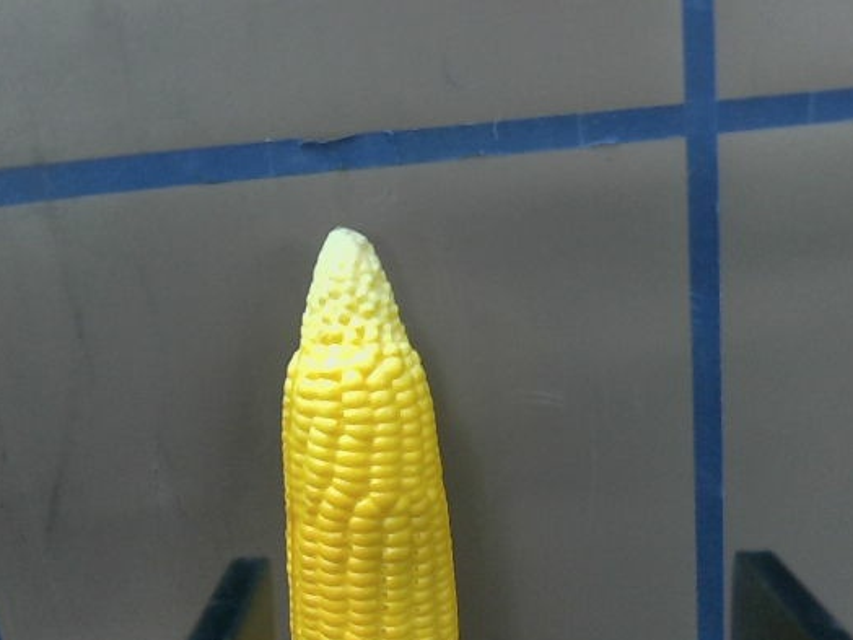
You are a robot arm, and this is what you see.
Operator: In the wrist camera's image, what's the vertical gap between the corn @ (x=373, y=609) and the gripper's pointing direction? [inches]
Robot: down 1.0
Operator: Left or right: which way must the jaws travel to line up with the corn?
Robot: left
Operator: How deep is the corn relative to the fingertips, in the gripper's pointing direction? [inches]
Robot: 1.3
